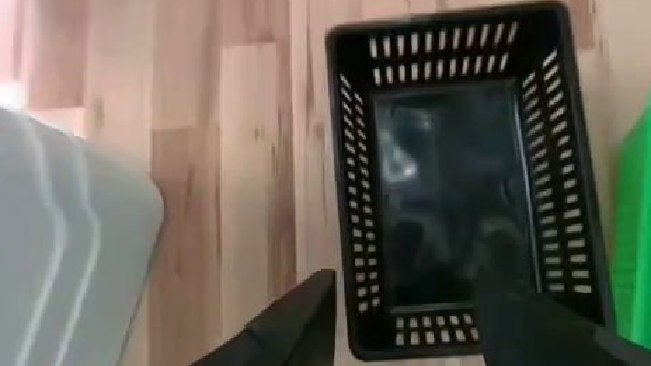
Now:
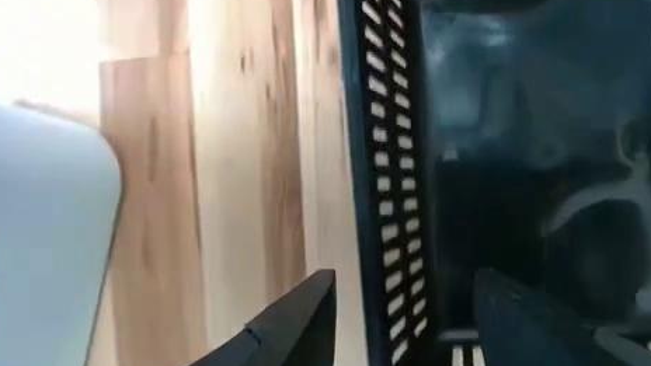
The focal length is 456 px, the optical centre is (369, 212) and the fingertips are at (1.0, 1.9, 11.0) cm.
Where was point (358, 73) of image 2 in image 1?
[340, 139]
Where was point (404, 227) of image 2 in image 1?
[365, 239]
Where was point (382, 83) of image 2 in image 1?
[352, 147]
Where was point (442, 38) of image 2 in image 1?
[389, 123]
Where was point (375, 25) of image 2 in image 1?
[348, 113]
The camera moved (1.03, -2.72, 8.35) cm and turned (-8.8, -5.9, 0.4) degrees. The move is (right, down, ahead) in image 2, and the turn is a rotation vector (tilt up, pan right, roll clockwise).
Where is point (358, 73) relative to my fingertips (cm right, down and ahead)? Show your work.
Match in image 1: (340, 139)
Lens distortion: small
Corrected for the turn = (340, 139) rotated by (8.8, 5.9, -0.4) degrees = (386, 65)
Parallax in x = 386 - 358 = 28 px
Pixels from centre = 386 - 369 = 17 px
Depth = (focal length * move right - pixels from centre * move ahead) / parallax = (456 * 1.03 - 17 * 8.35) / 28 = (469.68 - 141.95) / 28 = 327.73 / 28 = 11.7 cm
Right of the camera = (x - centre x) * depth / focal length = (358 - 369) * 11.7 / 456 = -0.3 cm
Down from the camera = (y - centre y) * depth / focal length = (73 - 212) * 11.7 / 456 = -3.6 cm
Offset = (right, down, depth) - fingertips = (-0.3, -3.6, 11.7) - (1.0, 1.9, 11.0) = (-1.3, -5.5, 0.7) cm
Between the fingers? no
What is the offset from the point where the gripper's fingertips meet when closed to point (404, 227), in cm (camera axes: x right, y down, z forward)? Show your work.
Match in image 1: (365, 239)
Lens distortion: small
Corrected for the turn = (365, 239) rotated by (8.8, 5.9, -0.4) degrees = (412, 169)
Parallax in y = 169 - 227 = -58 px
Pixels from centre = 169 - 212 = -43 px
Depth = (focal length * move down - pixels from centre * move ahead) / parallax = (456 * (-2.72) - (-43) * 8.35) / (-58) = (-1240.32 - (-359.05)) / (-58) = -881.27 / (-58) = 15.2 cm
Right of the camera = (x - centre x) * depth / focal length = (404 - 369) * 15.2 / 456 = 1.2 cm
Down from the camera = (y - centre y) * depth / focal length = (227 - 212) * 15.2 / 456 = 0.5 cm
Offset = (right, down, depth) - fingertips = (1.2, 0.5, 15.2) - (1.0, 1.9, 11.0) = (0.2, -1.4, 4.2) cm
Between the fingers? no
